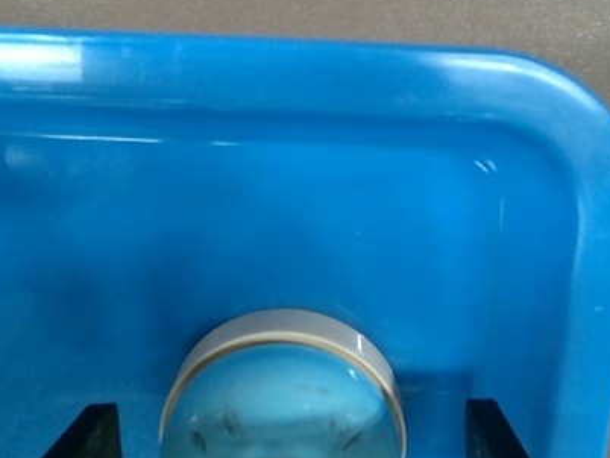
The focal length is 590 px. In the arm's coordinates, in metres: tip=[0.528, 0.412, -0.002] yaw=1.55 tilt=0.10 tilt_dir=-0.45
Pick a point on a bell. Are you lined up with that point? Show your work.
Bell: pixel (284, 431)
Going straight down, the gripper lands at: (292, 411)
Error right in the picture ≈ 0.002 m
Error up in the picture ≈ 0.017 m (measured parallel to the ground, though from here the point appears below the landing spot)
Picture right, in the arm's axes = (cos(yaw), sin(yaw)) = (cos(1.55), sin(1.55)) = (0.021, 1.000)
Picture up, in the arm's axes = (-sin(yaw), cos(yaw)) = (-1.000, 0.021)
Move = error right × picture right + error up × picture up = 0.002 × (0.021, 1.000) + 0.017 × (-1.000, 0.021) = (-0.017, 0.002) m
Goal = tip + move = (0.528, 0.412) + (-0.017, 0.002) = (0.511, 0.414) m
Length of the move = √((-0.017)² + 0.002²) = 0.017 m
Lined up (within 0.02 m)? 0.017 < 0.02, so yes
